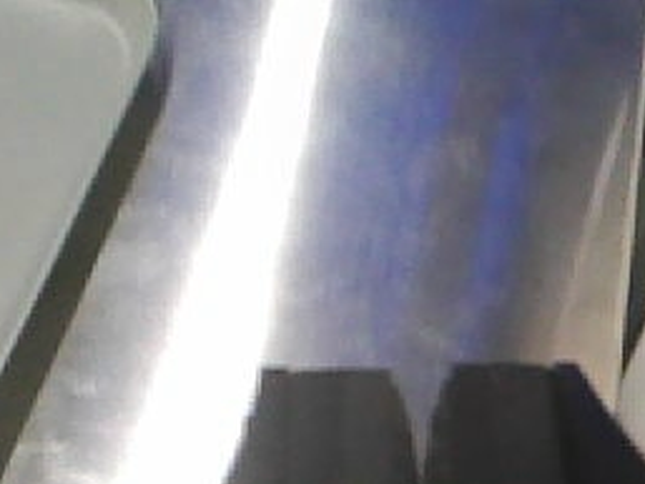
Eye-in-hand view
range to the point at (297, 134):
13.4 inches
3D dist the point at (621, 66) to the point at (581, 332):
3.7 inches
the point at (621, 66) camera range:
14.2 inches
distance camera to the point at (503, 91):
13.9 inches
the point at (581, 332) z-depth:
12.2 inches
